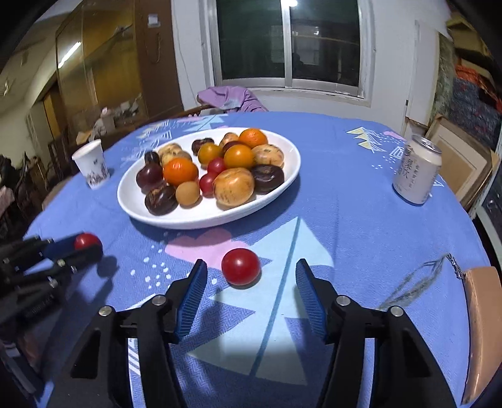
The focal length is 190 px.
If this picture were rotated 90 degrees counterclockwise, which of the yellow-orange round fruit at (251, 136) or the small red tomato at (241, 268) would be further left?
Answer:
The yellow-orange round fruit
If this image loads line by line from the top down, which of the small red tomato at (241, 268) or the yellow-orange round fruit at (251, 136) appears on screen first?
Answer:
The yellow-orange round fruit
